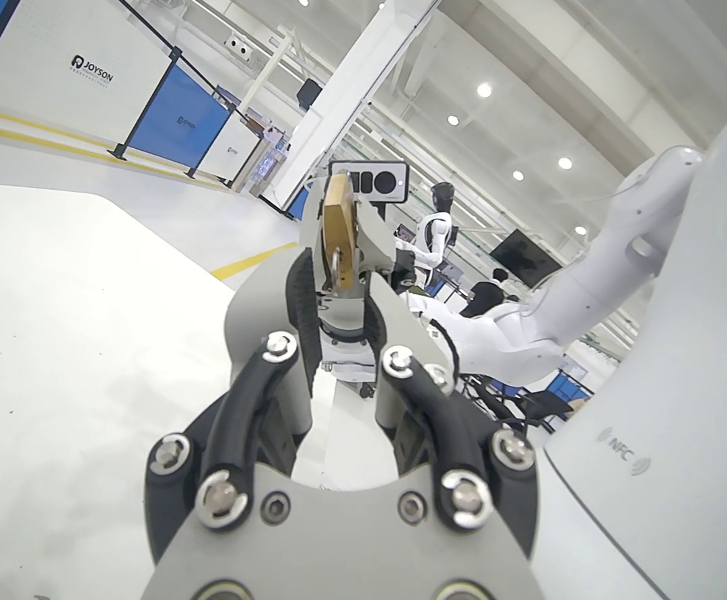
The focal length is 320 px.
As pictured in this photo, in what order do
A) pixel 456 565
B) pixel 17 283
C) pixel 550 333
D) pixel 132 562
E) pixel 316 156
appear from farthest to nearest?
pixel 316 156, pixel 550 333, pixel 17 283, pixel 132 562, pixel 456 565

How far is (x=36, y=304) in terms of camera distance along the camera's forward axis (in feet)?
1.00

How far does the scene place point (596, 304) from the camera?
0.48 meters

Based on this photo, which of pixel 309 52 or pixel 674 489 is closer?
pixel 674 489

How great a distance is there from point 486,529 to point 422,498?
0.01 metres

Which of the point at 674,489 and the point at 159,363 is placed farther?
the point at 159,363

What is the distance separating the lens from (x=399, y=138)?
267.89 inches

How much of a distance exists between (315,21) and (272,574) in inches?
326.98

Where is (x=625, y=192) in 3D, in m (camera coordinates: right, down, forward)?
(0.370, -0.150, 0.437)

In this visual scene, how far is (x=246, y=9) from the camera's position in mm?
5896

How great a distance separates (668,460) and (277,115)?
297.77 inches

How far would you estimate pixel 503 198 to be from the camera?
7.00 meters

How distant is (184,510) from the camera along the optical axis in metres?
0.07

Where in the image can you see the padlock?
[340, 219]

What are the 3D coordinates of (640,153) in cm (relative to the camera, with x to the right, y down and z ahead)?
(474.0, -249.0, 520.2)

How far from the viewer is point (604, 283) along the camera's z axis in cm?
46.1

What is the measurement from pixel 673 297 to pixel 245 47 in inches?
313.91

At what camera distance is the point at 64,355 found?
287 mm
